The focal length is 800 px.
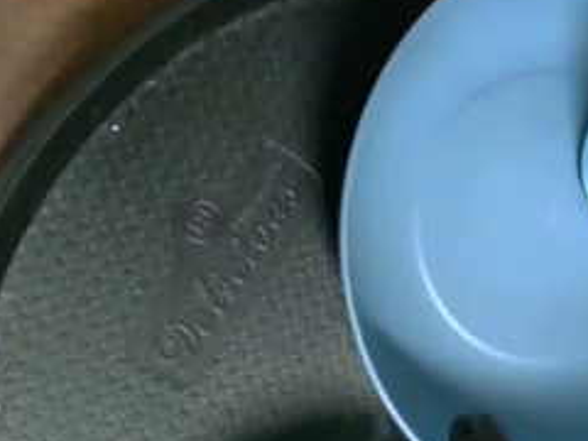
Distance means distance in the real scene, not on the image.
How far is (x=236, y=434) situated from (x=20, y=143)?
120 mm

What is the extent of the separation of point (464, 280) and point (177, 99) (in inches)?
4.85

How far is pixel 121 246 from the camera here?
0.271 meters

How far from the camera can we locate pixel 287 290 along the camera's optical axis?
28.5cm

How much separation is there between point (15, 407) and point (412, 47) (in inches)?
6.55

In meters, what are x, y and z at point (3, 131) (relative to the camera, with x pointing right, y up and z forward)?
(-0.088, 0.028, 0.263)

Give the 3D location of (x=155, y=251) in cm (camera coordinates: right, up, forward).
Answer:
(-4.4, -1.0, 27.4)

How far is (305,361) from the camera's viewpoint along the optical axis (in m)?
0.289

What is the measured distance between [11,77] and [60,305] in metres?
0.073

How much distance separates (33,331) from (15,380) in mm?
16

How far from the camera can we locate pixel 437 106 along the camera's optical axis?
0.930ft

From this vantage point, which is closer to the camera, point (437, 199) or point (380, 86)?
point (380, 86)

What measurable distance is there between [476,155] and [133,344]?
13.8 cm

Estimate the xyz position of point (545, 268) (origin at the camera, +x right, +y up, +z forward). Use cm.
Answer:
(10.0, -1.9, 30.7)

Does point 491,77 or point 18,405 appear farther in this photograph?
point 491,77

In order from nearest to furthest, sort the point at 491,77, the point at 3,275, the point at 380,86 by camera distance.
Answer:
1. the point at 380,86
2. the point at 3,275
3. the point at 491,77

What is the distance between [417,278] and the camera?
0.958 feet

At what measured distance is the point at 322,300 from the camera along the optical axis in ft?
0.945

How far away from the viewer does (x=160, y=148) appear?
0.888ft

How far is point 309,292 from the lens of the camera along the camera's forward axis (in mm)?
287

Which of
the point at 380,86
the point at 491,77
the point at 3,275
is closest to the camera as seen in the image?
the point at 380,86

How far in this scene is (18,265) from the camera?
0.264 m

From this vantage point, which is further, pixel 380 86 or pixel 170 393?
pixel 170 393
